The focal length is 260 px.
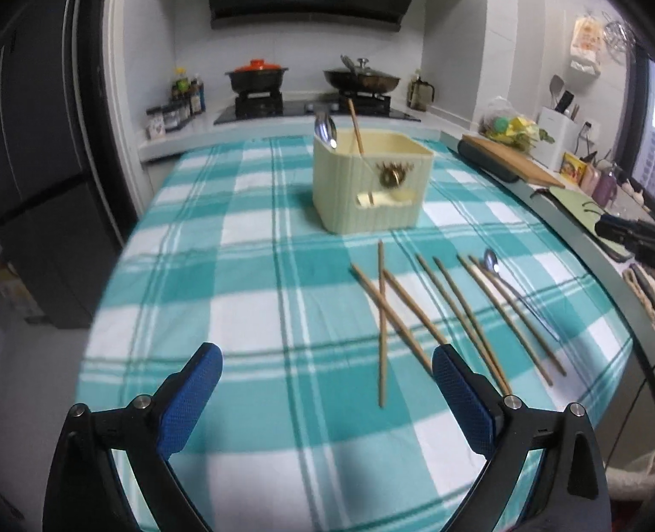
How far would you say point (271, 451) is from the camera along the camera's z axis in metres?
0.170

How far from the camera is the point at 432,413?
0.196 metres

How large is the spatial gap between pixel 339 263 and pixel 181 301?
20.3cm

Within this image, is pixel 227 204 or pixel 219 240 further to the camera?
pixel 227 204

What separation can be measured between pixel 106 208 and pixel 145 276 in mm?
619

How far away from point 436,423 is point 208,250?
1.138 feet

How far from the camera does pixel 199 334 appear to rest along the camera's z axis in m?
0.248

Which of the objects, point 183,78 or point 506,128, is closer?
point 506,128

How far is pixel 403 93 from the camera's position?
1.195 metres

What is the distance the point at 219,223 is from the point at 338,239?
19.2cm

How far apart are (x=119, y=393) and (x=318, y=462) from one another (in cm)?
20.5

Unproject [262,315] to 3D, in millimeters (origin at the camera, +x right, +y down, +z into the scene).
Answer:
(-69, 53, 273)

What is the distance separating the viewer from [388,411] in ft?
0.656

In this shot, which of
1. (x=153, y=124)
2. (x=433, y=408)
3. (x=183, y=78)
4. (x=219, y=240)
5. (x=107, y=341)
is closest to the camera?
(x=433, y=408)

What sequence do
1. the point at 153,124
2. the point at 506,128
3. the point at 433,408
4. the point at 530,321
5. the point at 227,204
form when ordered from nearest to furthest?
the point at 433,408, the point at 530,321, the point at 227,204, the point at 153,124, the point at 506,128

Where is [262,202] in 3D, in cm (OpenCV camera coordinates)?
(-11.4, -11.2, 44.5)

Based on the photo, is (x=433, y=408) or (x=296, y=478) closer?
(x=296, y=478)

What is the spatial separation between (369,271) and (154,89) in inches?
39.94

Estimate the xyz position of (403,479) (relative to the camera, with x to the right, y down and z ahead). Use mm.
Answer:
(61, 168, 152)

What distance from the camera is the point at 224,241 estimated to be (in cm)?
36.2

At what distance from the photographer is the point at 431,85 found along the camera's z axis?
102.8 centimetres

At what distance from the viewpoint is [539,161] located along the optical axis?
75.2cm

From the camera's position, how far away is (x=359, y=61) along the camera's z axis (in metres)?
0.842
